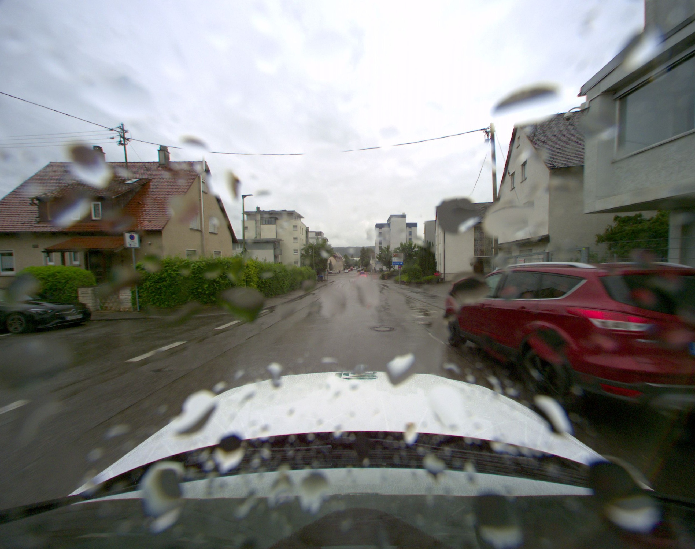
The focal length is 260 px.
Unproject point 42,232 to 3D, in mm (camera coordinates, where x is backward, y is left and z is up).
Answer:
(-13765, 16402, 2128)

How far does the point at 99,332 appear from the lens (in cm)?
804

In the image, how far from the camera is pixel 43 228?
1383 cm

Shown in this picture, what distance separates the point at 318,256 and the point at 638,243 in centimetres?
5289

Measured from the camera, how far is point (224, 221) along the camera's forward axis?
21.4 metres

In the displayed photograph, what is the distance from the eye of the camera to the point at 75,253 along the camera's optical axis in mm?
14464

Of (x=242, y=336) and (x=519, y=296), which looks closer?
(x=519, y=296)

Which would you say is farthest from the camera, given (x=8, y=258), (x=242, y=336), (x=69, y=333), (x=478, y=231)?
(x=478, y=231)

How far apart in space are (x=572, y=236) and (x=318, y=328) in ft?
47.0

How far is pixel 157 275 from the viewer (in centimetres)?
1142

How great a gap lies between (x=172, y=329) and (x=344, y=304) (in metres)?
7.92

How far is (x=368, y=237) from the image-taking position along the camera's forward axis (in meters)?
34.4

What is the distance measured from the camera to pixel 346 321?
8.93 m

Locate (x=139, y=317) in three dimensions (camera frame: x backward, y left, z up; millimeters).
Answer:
(-10601, 8667, -1785)

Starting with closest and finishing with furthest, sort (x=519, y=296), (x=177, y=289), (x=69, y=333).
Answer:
(x=519, y=296) < (x=69, y=333) < (x=177, y=289)

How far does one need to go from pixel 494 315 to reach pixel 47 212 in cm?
2183

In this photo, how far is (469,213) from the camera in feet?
105

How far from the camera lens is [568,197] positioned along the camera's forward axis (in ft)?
44.5

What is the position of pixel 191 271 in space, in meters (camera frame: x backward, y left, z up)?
(-11.75, 7.25, 0.09)

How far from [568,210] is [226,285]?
18.1m

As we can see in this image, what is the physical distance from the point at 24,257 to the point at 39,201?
3.15 meters

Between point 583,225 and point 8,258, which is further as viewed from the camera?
point 8,258

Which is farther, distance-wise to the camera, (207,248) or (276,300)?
(207,248)
